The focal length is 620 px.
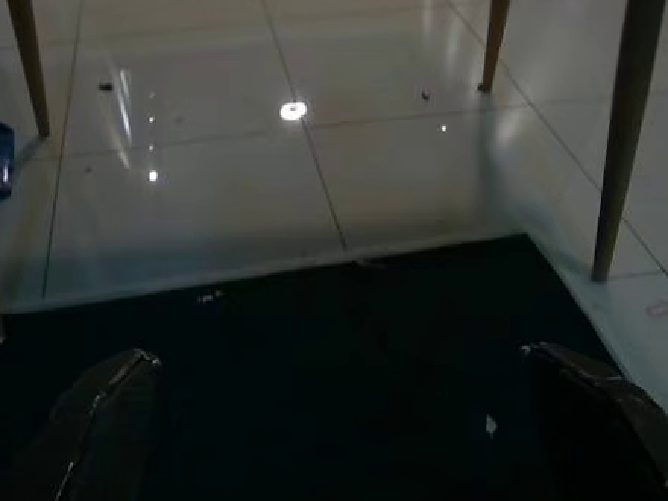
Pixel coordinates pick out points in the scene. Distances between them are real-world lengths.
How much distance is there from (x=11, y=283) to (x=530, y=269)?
930mm

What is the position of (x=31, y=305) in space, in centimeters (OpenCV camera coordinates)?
(-52.4, 9.6, 105.2)

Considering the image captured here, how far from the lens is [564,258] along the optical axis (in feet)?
3.807

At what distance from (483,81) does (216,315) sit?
2.948 feet

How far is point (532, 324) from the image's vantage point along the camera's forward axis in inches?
41.23

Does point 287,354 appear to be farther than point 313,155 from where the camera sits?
No

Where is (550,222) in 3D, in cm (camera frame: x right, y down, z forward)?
(41.5, -5.2, 123.0)

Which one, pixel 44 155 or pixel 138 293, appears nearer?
pixel 138 293

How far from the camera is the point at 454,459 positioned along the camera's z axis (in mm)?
875

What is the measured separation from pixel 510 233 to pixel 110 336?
2.459 feet

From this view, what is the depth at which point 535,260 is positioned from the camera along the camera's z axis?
3.778 ft

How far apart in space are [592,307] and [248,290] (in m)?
0.589

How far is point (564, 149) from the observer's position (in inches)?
54.96

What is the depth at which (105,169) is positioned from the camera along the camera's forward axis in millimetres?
1320

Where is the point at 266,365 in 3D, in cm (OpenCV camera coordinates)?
(-10.5, 18.1, 97.2)

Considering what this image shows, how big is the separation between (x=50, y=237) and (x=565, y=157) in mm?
1066

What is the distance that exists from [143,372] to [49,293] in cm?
108.3

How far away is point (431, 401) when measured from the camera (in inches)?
36.88

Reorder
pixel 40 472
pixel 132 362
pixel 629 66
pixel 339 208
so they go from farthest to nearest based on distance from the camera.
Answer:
pixel 339 208, pixel 629 66, pixel 132 362, pixel 40 472

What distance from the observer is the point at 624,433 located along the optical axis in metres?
0.079

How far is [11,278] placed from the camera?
3.597ft

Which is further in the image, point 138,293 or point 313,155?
point 313,155

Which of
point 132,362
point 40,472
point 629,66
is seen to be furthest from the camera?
point 629,66
